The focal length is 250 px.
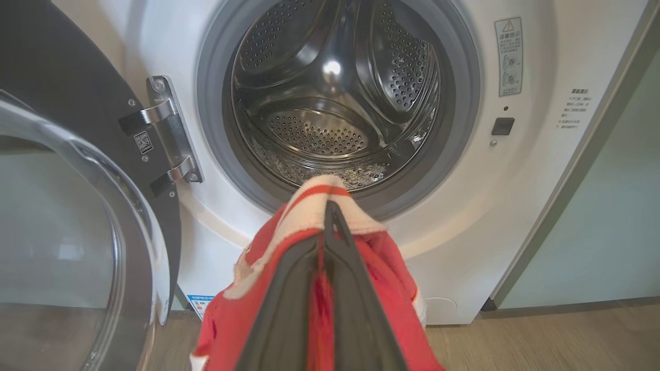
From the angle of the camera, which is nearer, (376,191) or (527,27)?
(527,27)

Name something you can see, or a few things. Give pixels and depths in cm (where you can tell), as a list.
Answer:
- steel drum (330, 103)
- washing machine door (62, 62): 18.3 cm

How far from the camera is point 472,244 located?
0.40m

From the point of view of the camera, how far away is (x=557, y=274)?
1.532 ft

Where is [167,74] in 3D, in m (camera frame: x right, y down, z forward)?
(-0.179, -0.116, 0.280)

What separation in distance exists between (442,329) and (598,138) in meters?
0.49

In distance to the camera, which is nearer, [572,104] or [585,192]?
[572,104]

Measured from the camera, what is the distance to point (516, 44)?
0.838 feet

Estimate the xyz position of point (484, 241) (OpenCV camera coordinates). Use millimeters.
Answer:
(250, 99, 401)

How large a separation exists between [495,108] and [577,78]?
3.17 inches

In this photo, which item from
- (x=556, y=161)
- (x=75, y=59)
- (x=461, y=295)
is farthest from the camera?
(x=461, y=295)

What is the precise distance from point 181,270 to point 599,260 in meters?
0.77

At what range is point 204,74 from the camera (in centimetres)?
28.0

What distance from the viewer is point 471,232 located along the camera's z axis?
1.276 feet

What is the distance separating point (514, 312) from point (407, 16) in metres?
0.72

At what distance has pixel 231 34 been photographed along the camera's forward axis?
259mm

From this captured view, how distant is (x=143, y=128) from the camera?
0.27 meters

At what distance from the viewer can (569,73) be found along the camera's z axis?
0.830 ft
